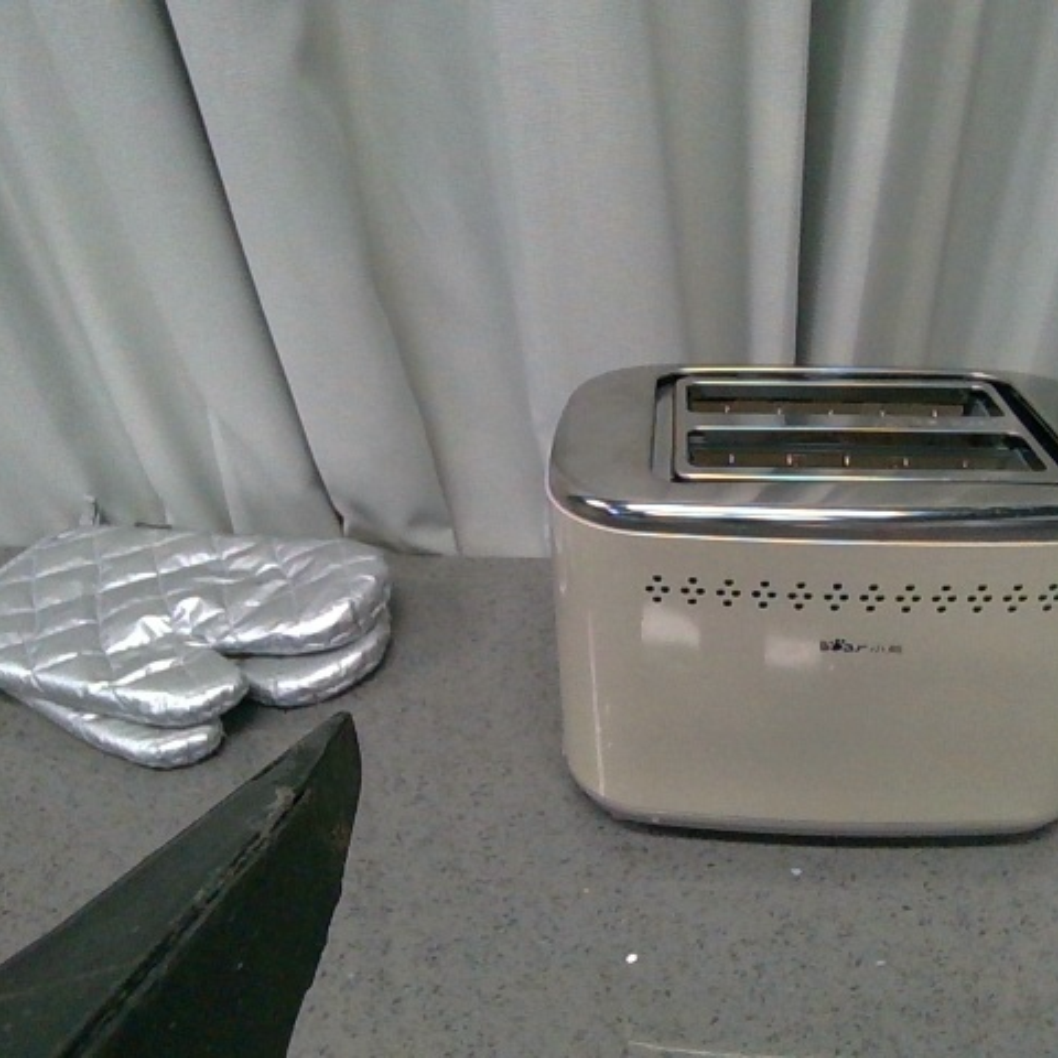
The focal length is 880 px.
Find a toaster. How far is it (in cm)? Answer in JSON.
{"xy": [854, 594], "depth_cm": 32.6}
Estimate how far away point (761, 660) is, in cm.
34.4
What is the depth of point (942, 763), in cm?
37.1
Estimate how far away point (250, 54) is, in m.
0.442
